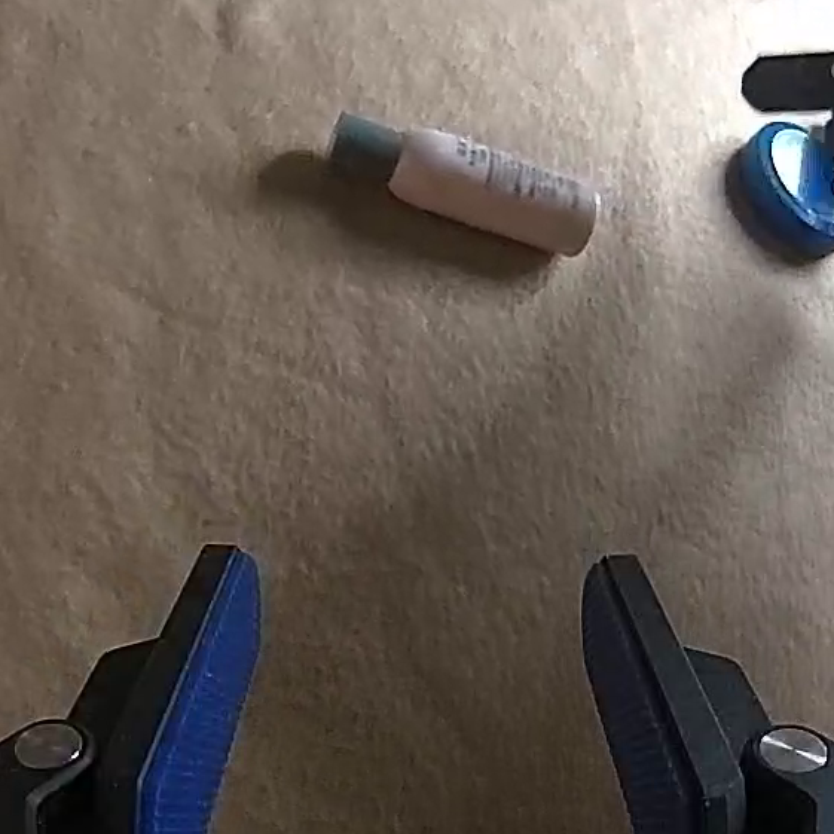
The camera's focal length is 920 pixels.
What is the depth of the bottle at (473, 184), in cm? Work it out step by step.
Real span: about 7.1 cm
Edge pixels: (331, 135), (593, 225)
Span in pixels = sqrt((593 - 331)^2 + (225 - 135)^2) = 277 px
Depth = focal length * real span / span in pixels = 920 * 7.1 / 277 = 23.6 cm
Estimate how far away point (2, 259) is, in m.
0.19
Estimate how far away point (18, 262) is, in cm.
19.3
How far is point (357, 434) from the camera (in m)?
0.20
